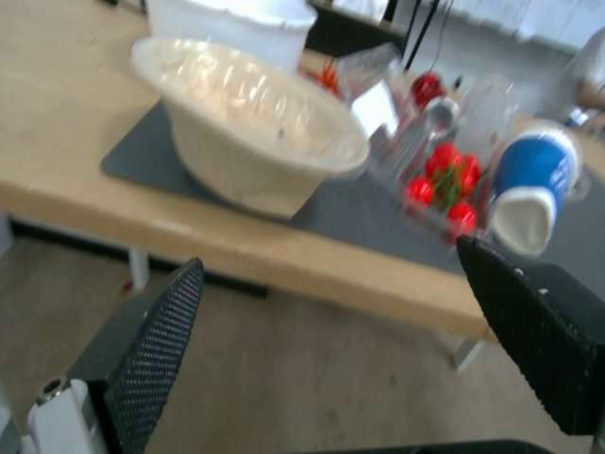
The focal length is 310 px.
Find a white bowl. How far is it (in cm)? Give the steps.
Pixel: (274, 131)
Edge pixels: (212, 188), (266, 65)
Size in pixels = sqrt((266 - 212)**2 + (188 - 65)**2) = 134 px
Real size ~ 12.0 cm
Depth = focal length * real size / size in pixels = 310 * 12.0 / 134 = 27.8 cm
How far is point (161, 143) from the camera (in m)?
0.284
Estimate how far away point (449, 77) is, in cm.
266.9
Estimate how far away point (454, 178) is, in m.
0.323
